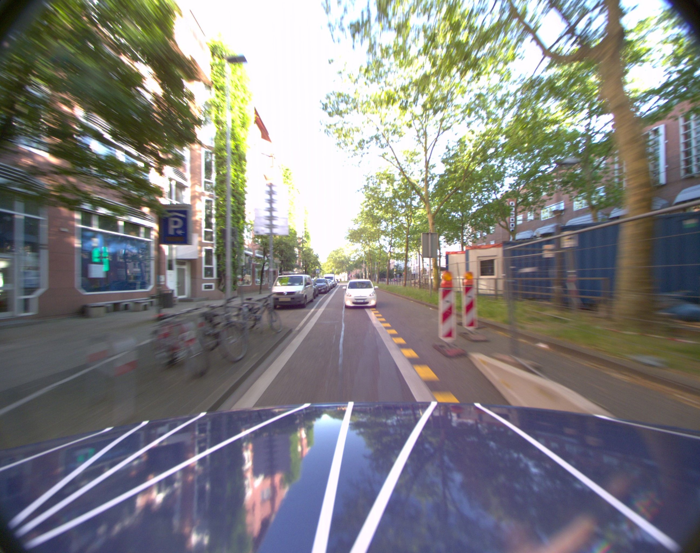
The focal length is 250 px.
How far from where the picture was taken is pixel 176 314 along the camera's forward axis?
38.2 feet

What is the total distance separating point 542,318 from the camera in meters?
7.78

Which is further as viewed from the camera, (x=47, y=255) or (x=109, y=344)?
(x=47, y=255)

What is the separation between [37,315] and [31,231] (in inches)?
120

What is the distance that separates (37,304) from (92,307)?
1.62 meters

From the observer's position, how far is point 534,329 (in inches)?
280

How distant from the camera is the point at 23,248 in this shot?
8.68 metres

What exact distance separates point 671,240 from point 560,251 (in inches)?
91.5

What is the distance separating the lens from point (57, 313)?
9.44 meters

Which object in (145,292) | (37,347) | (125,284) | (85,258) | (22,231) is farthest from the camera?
(145,292)

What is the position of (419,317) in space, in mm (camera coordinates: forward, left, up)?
(10761, -2988, -1665)

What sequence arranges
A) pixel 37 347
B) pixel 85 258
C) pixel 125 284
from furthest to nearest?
pixel 125 284 → pixel 85 258 → pixel 37 347

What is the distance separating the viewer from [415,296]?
56.3ft

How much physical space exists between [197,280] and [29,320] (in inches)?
342

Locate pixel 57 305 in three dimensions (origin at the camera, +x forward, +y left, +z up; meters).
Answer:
(9.44, 11.29, -0.99)

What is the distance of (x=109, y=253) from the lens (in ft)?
39.3

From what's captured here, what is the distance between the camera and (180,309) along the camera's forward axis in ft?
43.8

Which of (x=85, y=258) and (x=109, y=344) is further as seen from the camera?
(x=85, y=258)

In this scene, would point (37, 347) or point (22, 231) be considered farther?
point (22, 231)

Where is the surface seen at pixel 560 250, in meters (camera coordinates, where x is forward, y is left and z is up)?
(7.10, -6.05, 0.84)

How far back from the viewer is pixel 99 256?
11.3 metres

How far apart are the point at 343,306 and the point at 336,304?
1.46 meters

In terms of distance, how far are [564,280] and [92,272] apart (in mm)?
18296
